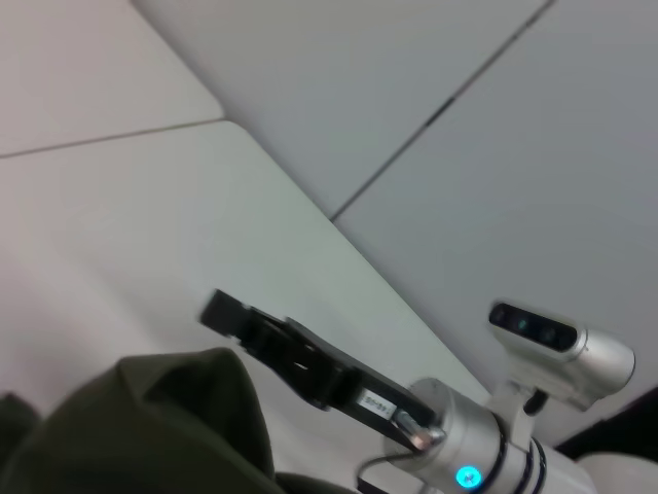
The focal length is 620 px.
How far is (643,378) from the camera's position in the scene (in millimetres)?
673

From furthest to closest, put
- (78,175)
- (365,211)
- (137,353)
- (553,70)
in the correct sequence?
(365,211)
(553,70)
(78,175)
(137,353)

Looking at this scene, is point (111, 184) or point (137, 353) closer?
point (137, 353)

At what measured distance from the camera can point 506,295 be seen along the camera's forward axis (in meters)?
0.704

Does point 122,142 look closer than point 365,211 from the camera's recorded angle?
Yes

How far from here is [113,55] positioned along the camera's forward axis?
683mm

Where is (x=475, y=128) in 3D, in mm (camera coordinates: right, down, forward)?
(161, -129, 660)

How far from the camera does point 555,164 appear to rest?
2.099 feet

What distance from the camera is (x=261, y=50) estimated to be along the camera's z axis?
73.9 centimetres

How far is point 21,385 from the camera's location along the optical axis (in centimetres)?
36.7

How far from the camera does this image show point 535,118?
0.634 m

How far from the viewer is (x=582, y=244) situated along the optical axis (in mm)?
653

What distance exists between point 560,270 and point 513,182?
0.106m

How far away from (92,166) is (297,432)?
0.283 meters

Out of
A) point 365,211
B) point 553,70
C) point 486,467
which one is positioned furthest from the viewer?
point 365,211

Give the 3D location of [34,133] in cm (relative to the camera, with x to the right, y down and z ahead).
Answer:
(-23.6, -9.7, 51.9)

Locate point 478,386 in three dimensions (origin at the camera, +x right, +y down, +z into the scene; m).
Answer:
(0.181, 0.157, 0.729)

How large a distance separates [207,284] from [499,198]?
33.0cm

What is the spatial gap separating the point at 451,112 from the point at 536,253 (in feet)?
0.577

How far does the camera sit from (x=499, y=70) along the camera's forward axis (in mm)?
634

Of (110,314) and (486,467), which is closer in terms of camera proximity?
(486,467)

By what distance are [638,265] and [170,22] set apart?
604 mm

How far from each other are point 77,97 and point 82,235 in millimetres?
178
